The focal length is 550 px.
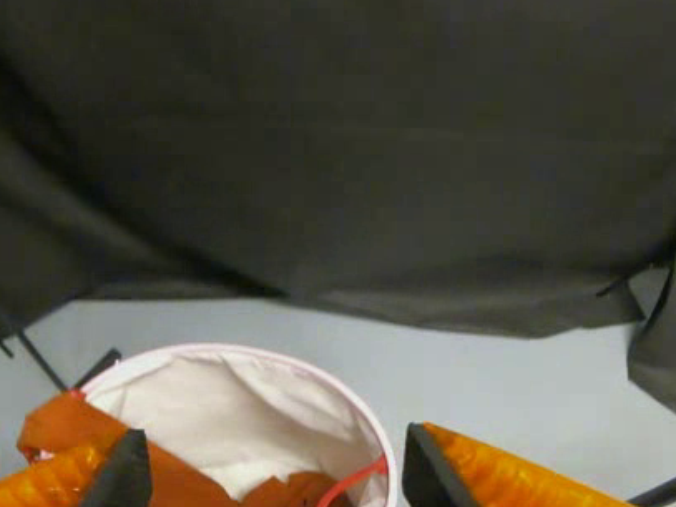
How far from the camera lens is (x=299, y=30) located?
0.649 metres

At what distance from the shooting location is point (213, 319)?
47.16 inches

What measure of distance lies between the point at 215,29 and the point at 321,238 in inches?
18.86

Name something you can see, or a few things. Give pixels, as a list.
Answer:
- red handle [346,486]

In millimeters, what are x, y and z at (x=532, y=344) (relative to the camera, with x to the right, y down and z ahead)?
(440, 237, 1129)

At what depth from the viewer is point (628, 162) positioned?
83.4cm

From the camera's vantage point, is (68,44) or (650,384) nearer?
(68,44)

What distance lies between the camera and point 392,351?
1.135 metres

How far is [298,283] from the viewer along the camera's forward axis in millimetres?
1101

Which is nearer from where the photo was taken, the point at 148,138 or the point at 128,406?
the point at 128,406

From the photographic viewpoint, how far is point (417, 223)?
3.121 ft

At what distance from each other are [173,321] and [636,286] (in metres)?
1.140

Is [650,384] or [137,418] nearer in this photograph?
[137,418]

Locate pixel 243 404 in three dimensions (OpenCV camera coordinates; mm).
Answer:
(-117, 224, 654)

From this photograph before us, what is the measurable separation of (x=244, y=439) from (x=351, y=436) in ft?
0.680

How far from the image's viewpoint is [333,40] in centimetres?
66.1

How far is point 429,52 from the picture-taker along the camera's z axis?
0.676 meters

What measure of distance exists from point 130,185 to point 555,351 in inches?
38.16
